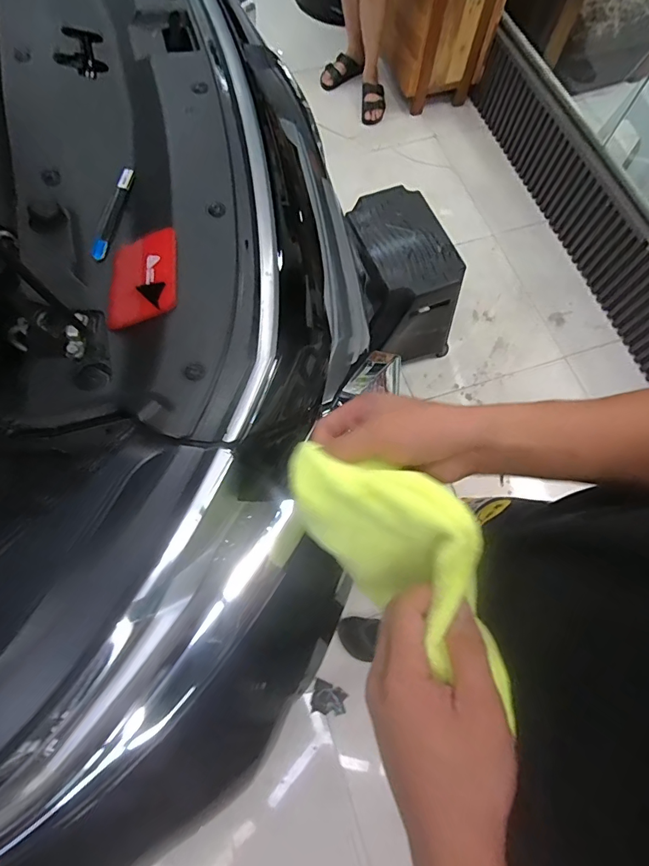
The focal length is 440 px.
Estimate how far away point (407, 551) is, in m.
0.28
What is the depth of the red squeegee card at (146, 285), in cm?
43.4
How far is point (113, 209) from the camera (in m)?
0.48
